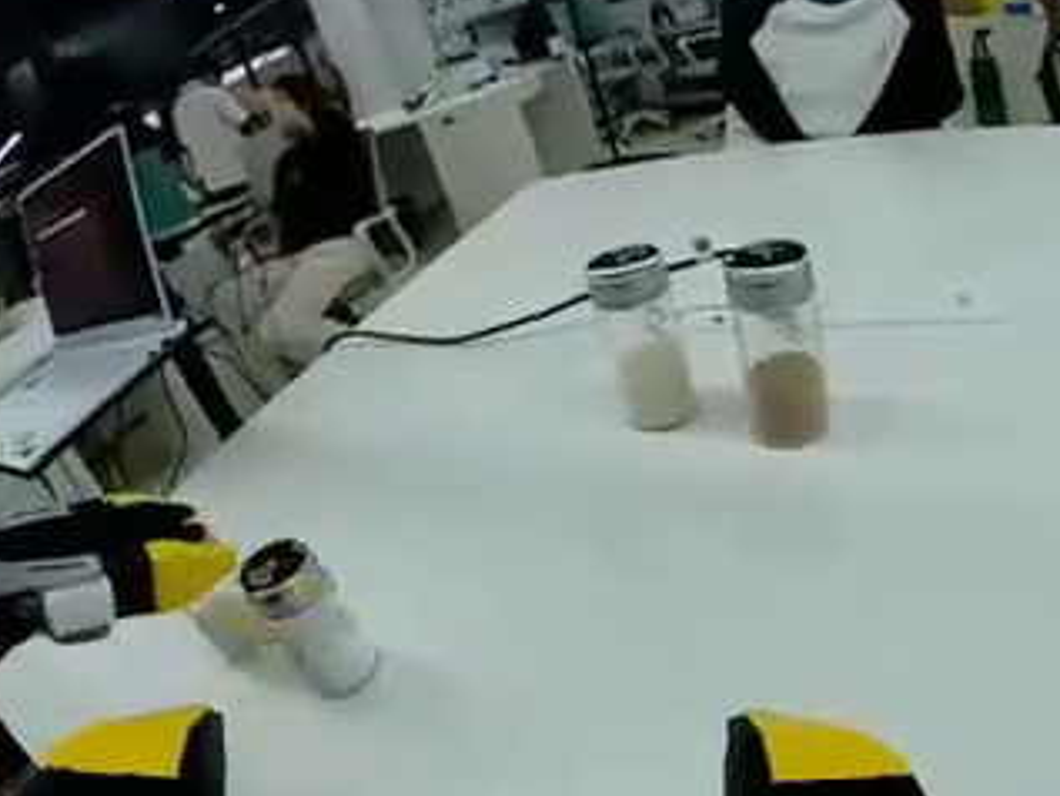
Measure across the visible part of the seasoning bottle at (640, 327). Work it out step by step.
Physical span ≈ 12.9 cm
Endpoints: (621, 250), (666, 429)
Span in the image = √((666 - 621)² + (429 - 250)²) = 185 px
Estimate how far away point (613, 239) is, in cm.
87.2
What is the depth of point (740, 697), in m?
0.288
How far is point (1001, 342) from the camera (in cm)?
41.5
